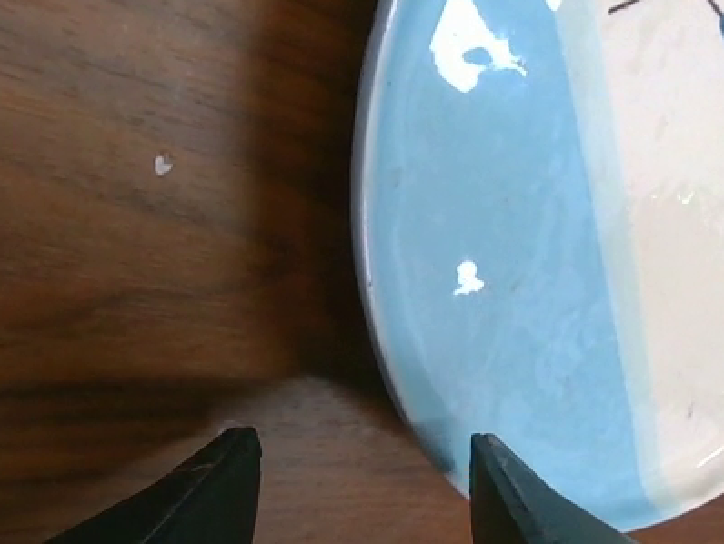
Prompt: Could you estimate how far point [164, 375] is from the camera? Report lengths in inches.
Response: 5.9

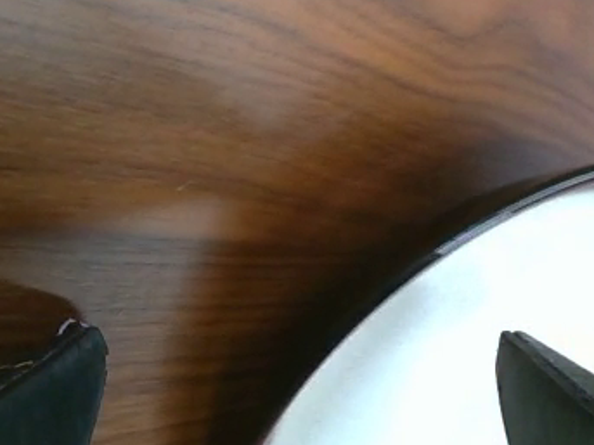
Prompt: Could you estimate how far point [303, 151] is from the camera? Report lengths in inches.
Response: 6.7

